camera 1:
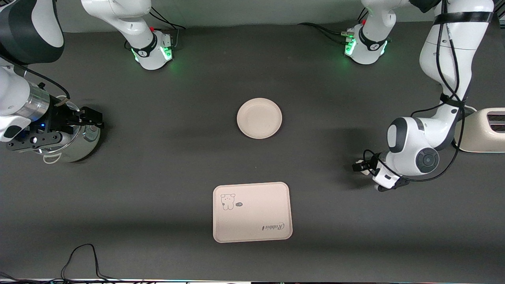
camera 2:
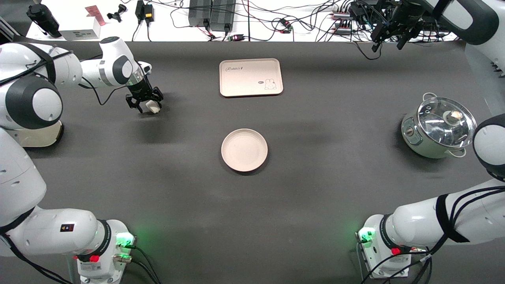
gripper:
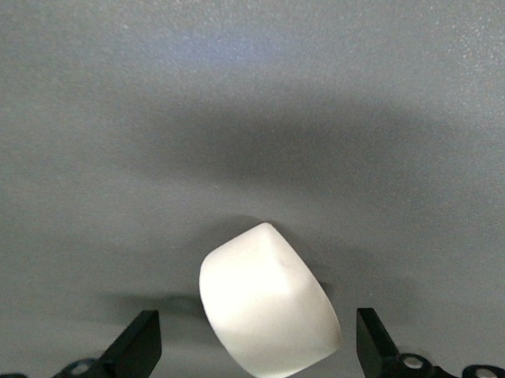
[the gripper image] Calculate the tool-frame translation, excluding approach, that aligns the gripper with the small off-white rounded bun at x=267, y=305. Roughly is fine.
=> Right: 1 cm, up: 3 cm
